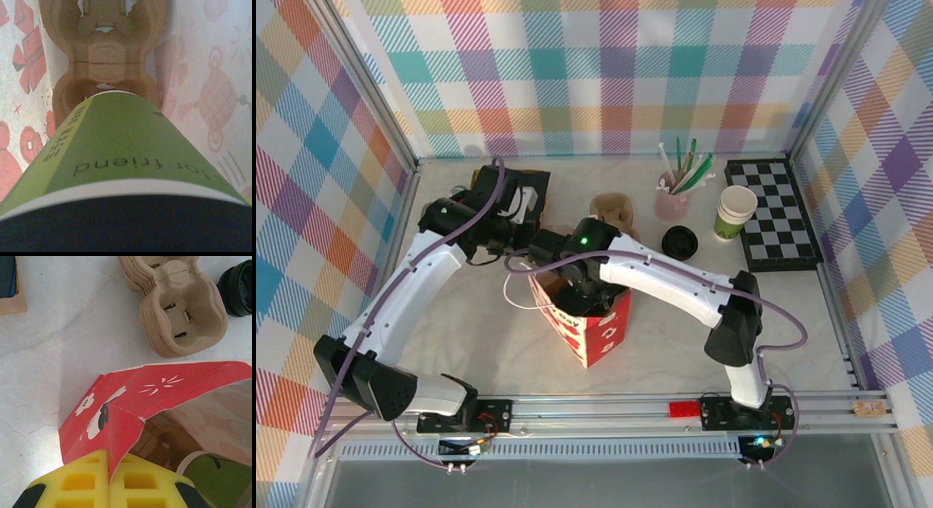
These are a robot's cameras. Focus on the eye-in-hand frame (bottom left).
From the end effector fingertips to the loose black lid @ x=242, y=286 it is 42.6 centimetres.
